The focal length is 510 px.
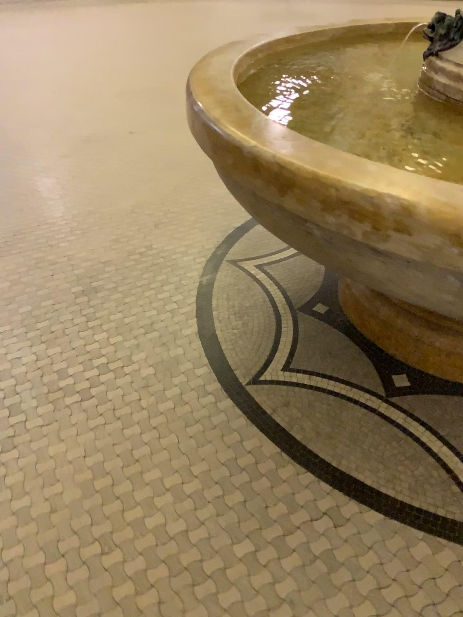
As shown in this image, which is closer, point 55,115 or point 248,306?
point 248,306

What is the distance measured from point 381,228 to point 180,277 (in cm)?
127

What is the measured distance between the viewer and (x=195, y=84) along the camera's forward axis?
1391mm

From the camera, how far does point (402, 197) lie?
84 centimetres

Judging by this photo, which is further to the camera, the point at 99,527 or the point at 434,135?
the point at 434,135

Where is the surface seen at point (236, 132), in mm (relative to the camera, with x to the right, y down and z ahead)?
(13, -366, 1100)

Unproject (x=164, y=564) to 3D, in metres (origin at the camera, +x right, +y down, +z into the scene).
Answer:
(-0.15, 0.59, 1.15)

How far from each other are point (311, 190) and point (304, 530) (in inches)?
31.5

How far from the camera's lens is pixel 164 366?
1644 millimetres

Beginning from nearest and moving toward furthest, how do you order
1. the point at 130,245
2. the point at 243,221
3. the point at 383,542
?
the point at 383,542, the point at 130,245, the point at 243,221

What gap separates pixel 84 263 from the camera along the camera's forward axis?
212 cm

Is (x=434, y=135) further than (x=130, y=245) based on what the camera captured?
No

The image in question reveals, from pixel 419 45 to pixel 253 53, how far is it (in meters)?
0.74

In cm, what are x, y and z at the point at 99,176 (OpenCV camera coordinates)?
(-73, -69, 281)

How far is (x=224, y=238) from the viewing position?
89.9 inches

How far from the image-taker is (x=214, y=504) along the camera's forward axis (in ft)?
4.15

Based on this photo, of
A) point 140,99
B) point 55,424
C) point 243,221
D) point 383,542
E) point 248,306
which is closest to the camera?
point 383,542

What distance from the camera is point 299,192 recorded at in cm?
95

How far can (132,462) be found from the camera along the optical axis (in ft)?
4.46

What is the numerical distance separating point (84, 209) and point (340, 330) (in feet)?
4.64

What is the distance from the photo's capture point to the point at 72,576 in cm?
113

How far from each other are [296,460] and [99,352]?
0.74 metres

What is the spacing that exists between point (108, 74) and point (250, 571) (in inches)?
172
